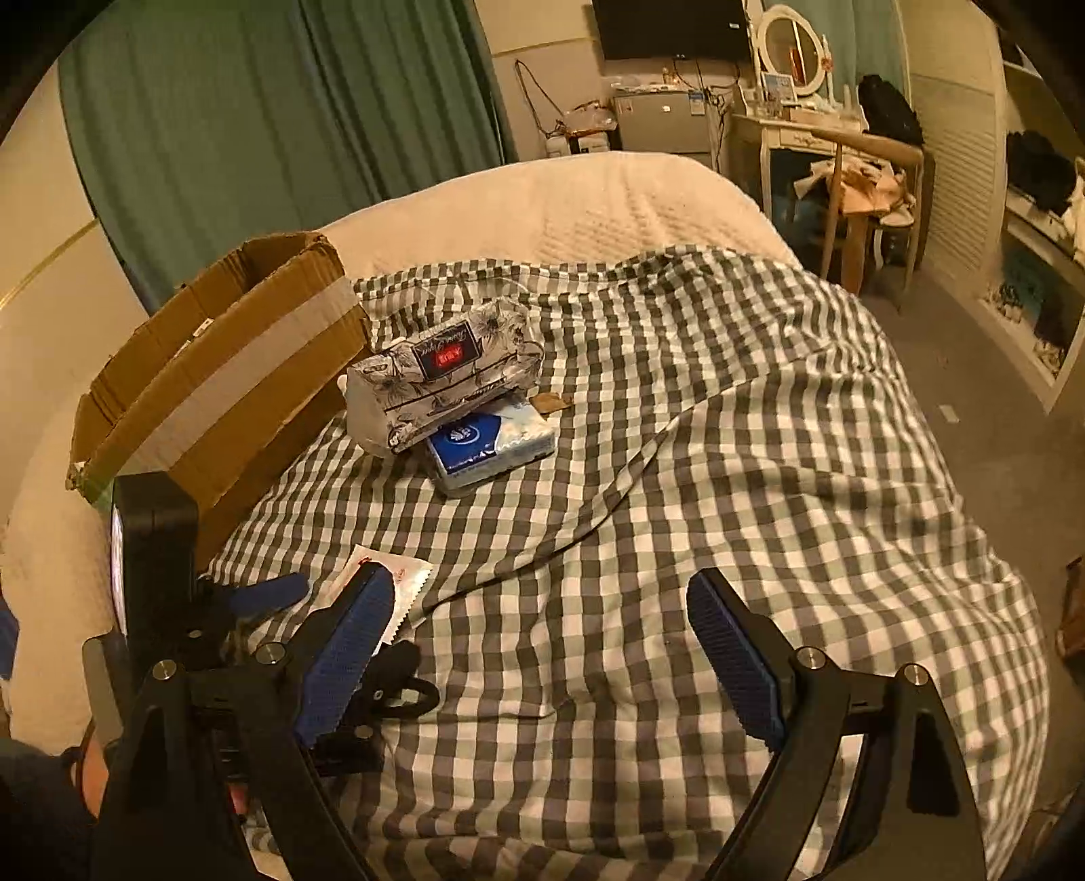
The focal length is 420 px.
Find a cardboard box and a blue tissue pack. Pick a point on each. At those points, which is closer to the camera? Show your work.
Cardboard box: pixel (220, 390), depth ≈ 22.9 cm
Blue tissue pack: pixel (506, 432), depth ≈ 25.3 cm
Depths: 22.9 < 25.3
Answer: cardboard box
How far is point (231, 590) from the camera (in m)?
0.187
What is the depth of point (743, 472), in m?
0.204
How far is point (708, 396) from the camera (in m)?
0.254
